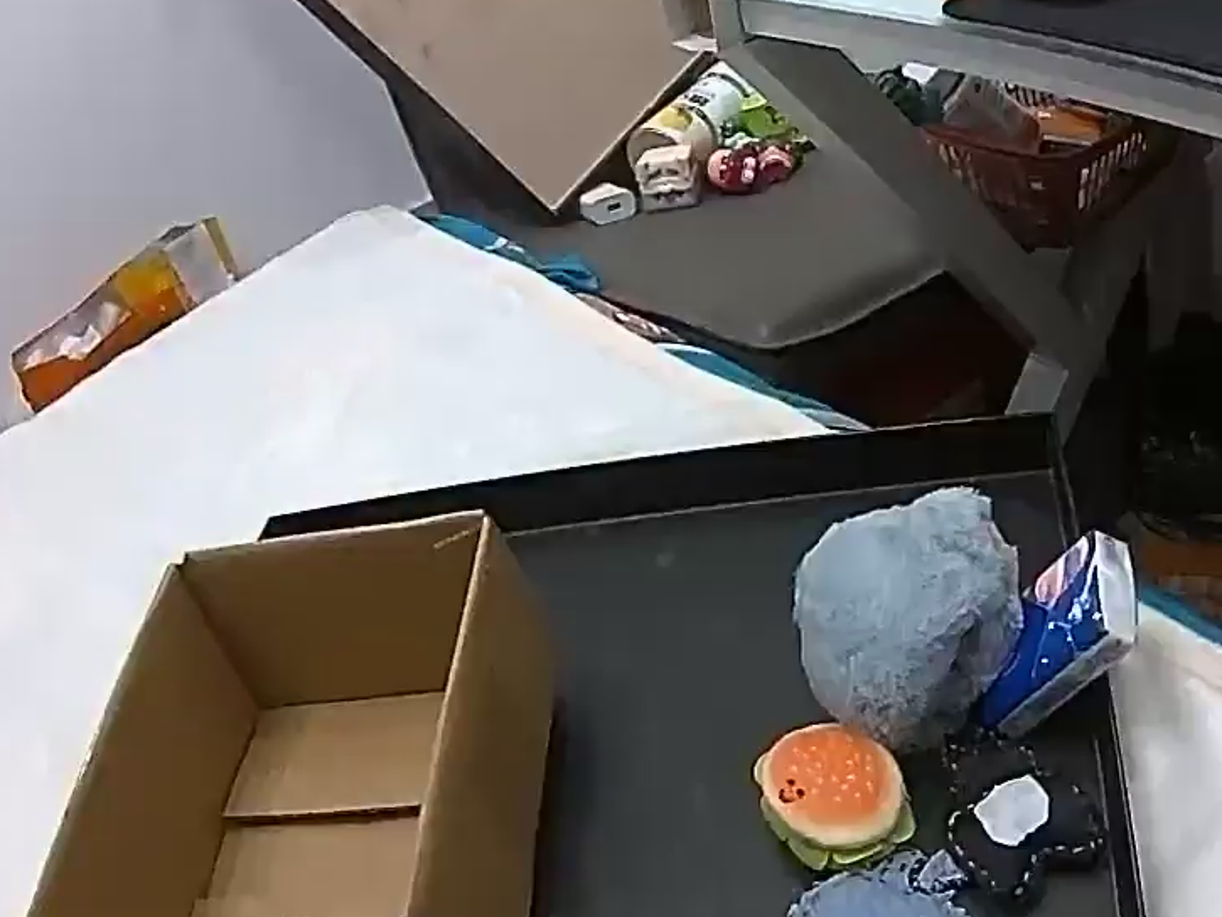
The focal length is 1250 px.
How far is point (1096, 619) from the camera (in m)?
0.43
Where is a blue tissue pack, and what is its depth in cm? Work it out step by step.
Pixel: (1067, 634)
Edges: (1021, 737), (1119, 541)
Span in the image = √((1119 − 1021)² + (737 − 541)²) = 219 px
Actual span ≈ 8.3 cm
Distance = focal length × actual span ÷ span in the image = 1250 × 8.3 ÷ 219 = 47.4 cm
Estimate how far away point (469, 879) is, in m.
0.40
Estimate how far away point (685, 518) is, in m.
0.61
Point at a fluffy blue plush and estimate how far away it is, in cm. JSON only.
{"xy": [907, 617], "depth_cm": 44.5}
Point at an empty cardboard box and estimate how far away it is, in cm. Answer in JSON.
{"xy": [326, 769], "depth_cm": 52.7}
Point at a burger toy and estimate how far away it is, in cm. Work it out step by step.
Pixel: (831, 794)
Edges: (764, 814), (902, 774)
Span in the image = √((902 − 764)² + (814 − 774)²) = 144 px
Actual span ≈ 5.2 cm
Distance = focal length × actual span ÷ span in the image = 1250 × 5.2 ÷ 144 = 45.1 cm
